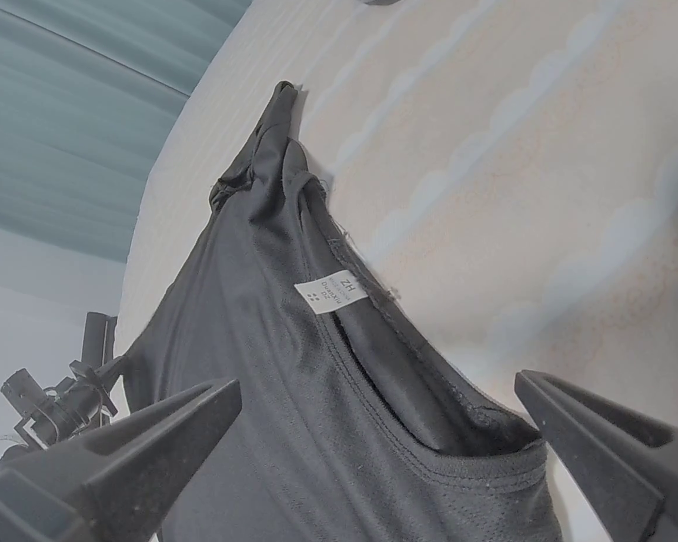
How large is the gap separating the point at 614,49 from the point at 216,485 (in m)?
0.406

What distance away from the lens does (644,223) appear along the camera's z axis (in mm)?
72

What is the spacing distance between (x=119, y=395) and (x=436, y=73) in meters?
0.955

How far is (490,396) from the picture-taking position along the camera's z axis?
10.6 cm

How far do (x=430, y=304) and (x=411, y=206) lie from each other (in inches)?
2.00

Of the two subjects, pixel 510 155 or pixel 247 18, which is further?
pixel 247 18

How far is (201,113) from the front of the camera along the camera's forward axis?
67.4 cm

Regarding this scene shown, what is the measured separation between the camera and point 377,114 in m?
0.181

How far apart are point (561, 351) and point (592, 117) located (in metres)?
0.093

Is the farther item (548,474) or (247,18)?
(247,18)

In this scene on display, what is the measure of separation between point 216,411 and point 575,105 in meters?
0.173

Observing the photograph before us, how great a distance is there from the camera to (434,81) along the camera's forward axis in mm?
150

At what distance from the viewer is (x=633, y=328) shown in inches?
2.85

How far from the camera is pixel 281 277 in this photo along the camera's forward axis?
0.203m

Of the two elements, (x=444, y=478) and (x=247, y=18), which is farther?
(x=247, y=18)

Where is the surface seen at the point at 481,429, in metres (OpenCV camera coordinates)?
(0.052, 0.062, 0.103)

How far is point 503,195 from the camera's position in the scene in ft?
0.375

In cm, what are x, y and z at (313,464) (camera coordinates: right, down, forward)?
(-1.7, 11.2, 16.3)

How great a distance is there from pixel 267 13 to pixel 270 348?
0.712 metres

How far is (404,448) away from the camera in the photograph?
11.6cm

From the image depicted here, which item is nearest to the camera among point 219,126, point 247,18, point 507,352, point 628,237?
point 628,237

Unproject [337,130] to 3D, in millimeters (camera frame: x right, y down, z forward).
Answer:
(-2, -103, 209)

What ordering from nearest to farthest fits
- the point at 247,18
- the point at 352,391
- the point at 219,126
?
the point at 352,391 → the point at 219,126 → the point at 247,18
